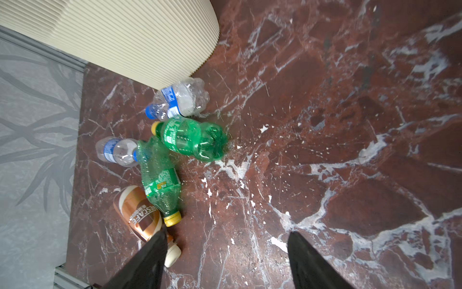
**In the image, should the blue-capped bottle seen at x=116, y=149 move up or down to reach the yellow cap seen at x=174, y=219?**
down

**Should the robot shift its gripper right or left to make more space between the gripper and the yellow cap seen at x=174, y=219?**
right

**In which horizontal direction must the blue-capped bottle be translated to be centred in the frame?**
right

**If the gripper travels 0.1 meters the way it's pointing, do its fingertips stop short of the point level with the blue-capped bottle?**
yes

